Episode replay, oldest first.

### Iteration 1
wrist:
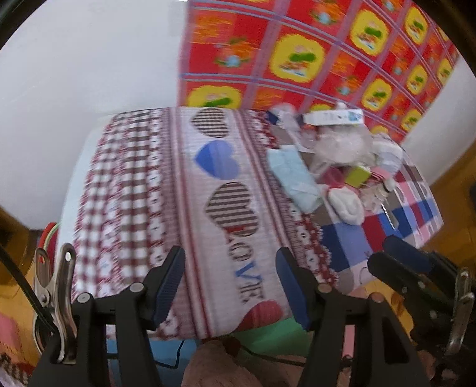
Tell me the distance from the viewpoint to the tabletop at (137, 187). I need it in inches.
9.7 in

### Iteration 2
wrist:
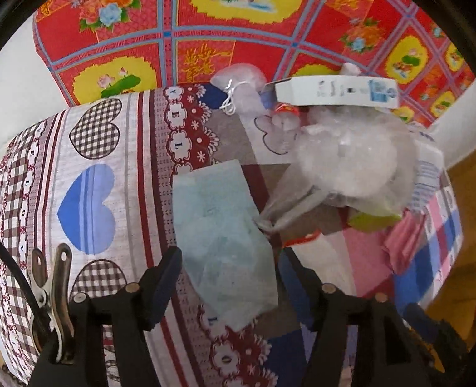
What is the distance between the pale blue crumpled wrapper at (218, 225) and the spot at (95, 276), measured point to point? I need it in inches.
4.5 in

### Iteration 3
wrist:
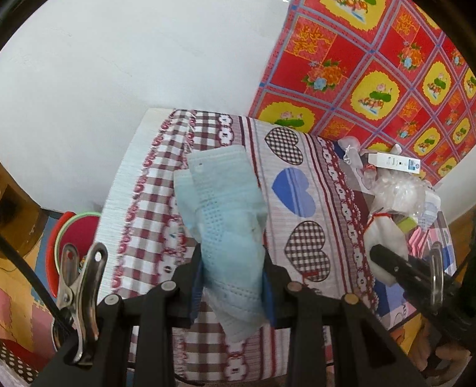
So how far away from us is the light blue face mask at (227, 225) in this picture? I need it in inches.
3.9 in
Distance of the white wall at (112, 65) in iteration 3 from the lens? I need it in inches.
8.4 in

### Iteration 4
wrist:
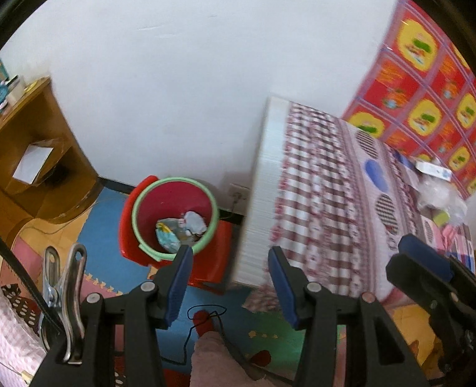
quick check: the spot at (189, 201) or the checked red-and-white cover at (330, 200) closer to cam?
the checked red-and-white cover at (330, 200)
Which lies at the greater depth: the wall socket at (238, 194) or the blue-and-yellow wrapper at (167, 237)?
the wall socket
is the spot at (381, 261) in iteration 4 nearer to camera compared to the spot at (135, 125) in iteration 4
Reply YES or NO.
YES
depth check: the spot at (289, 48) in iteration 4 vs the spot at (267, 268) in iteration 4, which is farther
the spot at (289, 48) in iteration 4
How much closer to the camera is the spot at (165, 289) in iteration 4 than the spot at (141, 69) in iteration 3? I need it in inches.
6.4 in
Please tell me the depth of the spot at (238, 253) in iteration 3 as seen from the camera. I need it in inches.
3.7 in
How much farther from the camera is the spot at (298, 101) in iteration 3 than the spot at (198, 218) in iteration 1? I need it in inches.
2.2 in
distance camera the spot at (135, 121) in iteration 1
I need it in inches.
12.1 in
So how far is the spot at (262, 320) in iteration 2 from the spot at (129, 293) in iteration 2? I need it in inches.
4.3 in
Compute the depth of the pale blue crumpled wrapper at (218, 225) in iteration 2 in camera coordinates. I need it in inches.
5.6 in
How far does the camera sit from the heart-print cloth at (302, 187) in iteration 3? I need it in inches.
11.1 in
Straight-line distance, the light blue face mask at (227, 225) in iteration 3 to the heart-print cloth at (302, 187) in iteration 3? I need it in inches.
8.3 in
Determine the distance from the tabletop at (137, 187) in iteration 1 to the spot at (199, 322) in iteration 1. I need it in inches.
7.7 in
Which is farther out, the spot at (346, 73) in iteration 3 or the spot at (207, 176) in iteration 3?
the spot at (346, 73) in iteration 3
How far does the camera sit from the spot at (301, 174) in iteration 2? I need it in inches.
6.2 in
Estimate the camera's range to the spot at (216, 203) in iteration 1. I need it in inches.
10.3 in
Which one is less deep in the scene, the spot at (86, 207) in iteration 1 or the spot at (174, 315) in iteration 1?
the spot at (174, 315) in iteration 1
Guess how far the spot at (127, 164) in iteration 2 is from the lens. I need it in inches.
6.1 in
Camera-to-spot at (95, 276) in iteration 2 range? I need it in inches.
4.5 in
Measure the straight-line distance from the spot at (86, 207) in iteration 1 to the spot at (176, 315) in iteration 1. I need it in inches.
7.6 in
